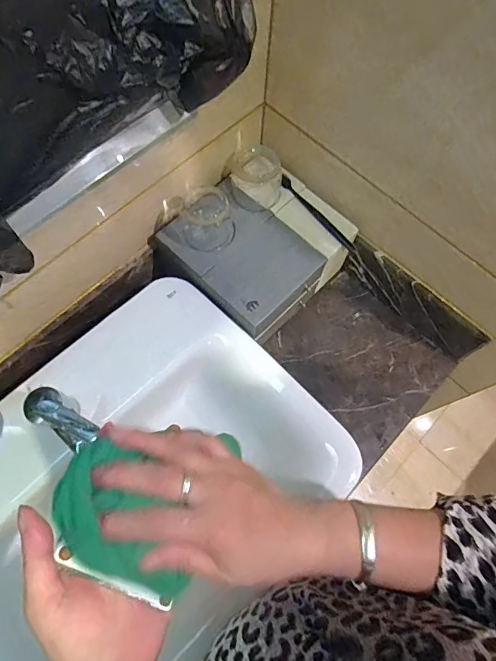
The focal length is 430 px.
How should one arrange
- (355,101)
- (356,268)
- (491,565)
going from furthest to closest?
(356,268) → (355,101) → (491,565)

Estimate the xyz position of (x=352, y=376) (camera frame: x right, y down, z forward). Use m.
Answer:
(0.186, 0.083, 0.772)

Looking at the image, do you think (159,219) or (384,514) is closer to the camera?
(384,514)

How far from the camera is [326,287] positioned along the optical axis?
82.3 cm

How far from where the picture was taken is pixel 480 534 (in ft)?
1.06

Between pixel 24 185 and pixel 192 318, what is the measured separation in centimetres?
31.3

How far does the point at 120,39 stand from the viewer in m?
0.39

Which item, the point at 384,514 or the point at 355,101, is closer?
the point at 384,514

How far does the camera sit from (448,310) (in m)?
0.72

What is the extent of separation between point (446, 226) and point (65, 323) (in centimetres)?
59.3

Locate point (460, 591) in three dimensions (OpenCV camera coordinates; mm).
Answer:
(151, 186, 309)

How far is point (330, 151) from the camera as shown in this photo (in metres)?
0.67

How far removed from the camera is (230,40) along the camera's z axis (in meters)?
0.42

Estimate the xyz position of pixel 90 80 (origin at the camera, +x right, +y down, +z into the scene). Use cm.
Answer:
(-14.8, -23.4, 40.6)

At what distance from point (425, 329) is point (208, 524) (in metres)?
0.60

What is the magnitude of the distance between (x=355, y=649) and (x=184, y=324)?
20.37 inches

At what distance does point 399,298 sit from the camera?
2.547 feet

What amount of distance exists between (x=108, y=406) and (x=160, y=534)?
384 mm

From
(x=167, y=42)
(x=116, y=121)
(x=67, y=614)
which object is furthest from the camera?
(x=116, y=121)

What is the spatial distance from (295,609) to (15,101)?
0.48 metres

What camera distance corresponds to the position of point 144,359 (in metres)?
0.68

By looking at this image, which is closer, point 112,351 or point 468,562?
point 468,562

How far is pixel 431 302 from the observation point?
732mm
